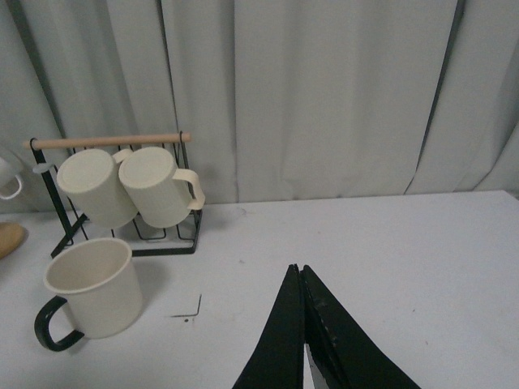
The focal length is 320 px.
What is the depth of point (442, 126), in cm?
56.5
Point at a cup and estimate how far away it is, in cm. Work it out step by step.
Position in the image: (91, 277)
Endpoints: (70, 248), (97, 338)
Apparent size = sqrt((97 - 70)^2 + (338 - 248)^2) = 94 px
Actual size: about 11.5 cm
Depth = focal length * actual size / apparent size = 320 * 11.5 / 94 = 39.1 cm
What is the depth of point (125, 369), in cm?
35.2
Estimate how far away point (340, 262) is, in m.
0.497
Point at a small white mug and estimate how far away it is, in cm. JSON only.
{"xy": [87, 176], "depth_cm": 41.9}
